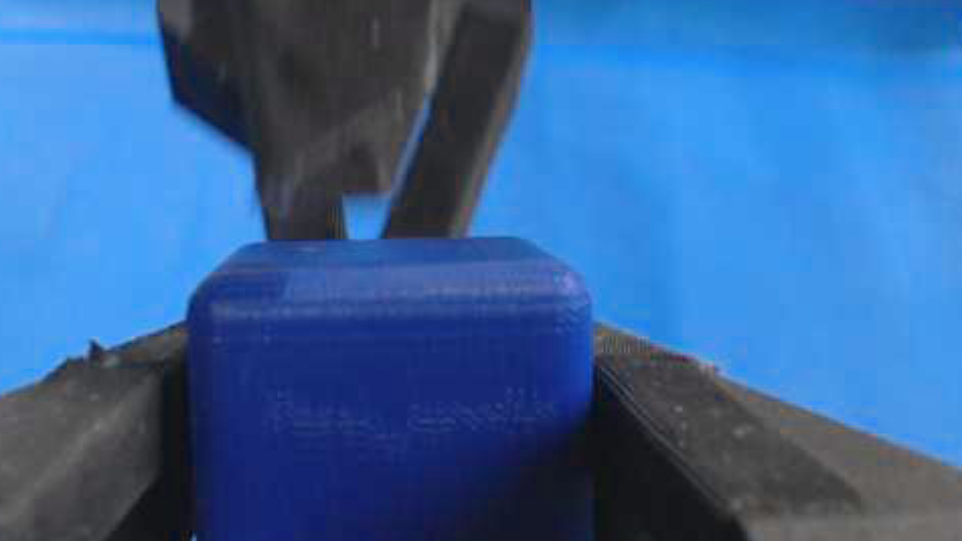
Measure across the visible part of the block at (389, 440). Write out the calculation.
Real size ≈ 4.2 cm
Edge pixels: (192, 443), (581, 438)
Size in pixels = sqrt((581 - 192)^2 + (443 - 438)^2) = 389 px
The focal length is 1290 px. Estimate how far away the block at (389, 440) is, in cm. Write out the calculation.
Distance = focal length * real size / size in pixels = 1290 * 4.2 / 389 = 13.9 cm
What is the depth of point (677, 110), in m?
0.581
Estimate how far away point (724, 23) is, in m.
0.612
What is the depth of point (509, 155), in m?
0.557
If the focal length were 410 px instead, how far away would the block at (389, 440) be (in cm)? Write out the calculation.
Distance = focal length * real size / size in pixels = 410 * 4.2 / 389 = 4.4 cm
